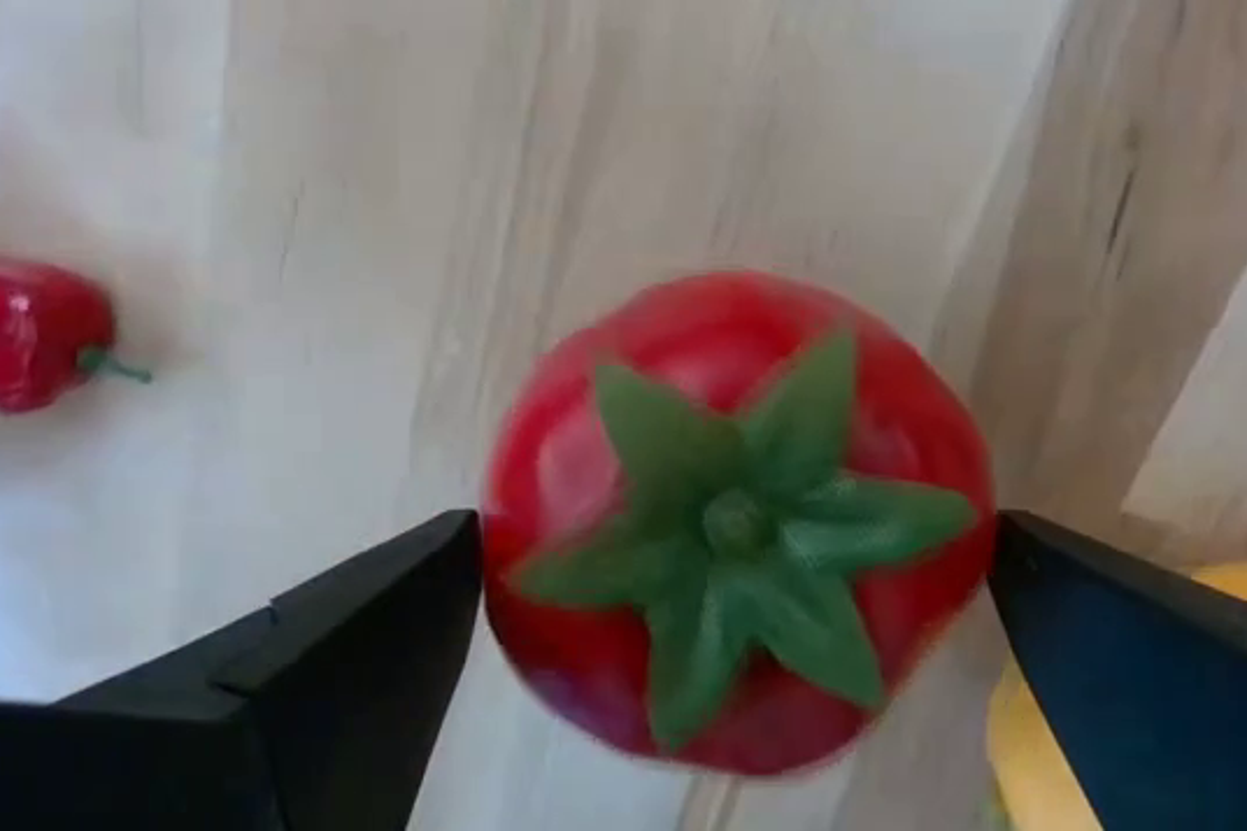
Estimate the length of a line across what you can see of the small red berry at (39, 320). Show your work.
Real size ≈ 2.6 cm
Edge pixels: (39, 264), (39, 408)
Size in the image = 408 - 264 = 144 px
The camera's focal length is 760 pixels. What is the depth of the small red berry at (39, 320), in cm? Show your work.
Distance from the camera = focal length * real size / size in the image = 760 * 2.6 / 144 = 13.7 cm
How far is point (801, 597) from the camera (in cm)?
7.3
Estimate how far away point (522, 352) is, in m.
0.13
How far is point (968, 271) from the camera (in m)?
0.12
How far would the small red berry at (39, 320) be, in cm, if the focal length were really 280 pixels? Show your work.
Distance from the camera = focal length * real size / size in the image = 280 * 2.6 / 144 = 5.1 cm
